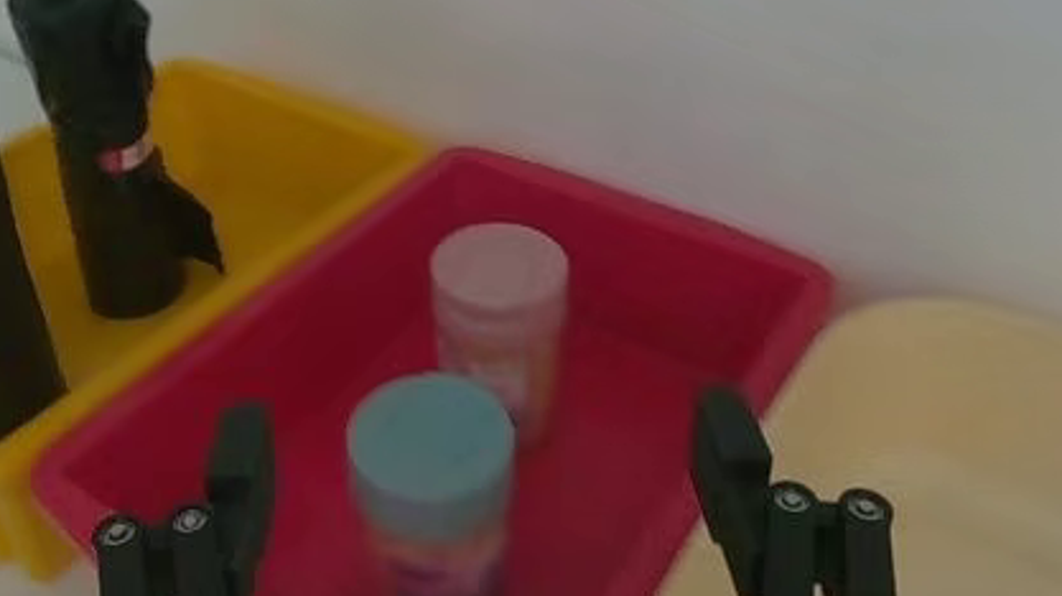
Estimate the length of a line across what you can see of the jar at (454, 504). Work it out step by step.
Physical span ≈ 4.3 cm
Endpoints: (360, 504), (508, 504)
Apparent span = 508 − 360 = 148 px
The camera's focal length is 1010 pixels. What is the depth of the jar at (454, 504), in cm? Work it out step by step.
Depth = focal length × physical span ÷ apparent span = 1010 × 4.3 ÷ 148 = 29.3 cm
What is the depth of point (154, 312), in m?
0.467
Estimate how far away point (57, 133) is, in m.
0.414
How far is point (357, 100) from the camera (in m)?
0.513
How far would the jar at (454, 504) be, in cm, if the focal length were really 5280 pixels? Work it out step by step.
Depth = focal length × physical span ÷ apparent span = 5280 × 4.3 ÷ 148 = 153.4 cm
